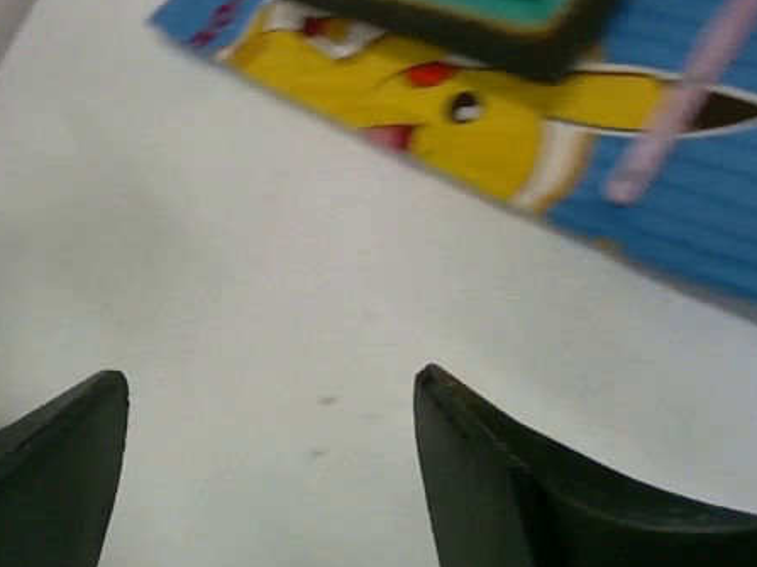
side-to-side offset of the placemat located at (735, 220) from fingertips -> That's 6.7 inches right.
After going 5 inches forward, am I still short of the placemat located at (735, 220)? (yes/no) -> no
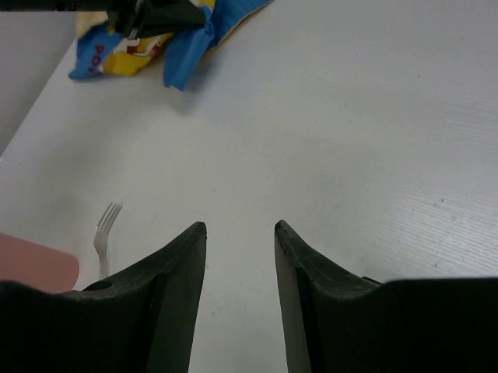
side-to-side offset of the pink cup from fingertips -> That's 9.6 inches left.
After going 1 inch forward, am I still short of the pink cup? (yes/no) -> yes
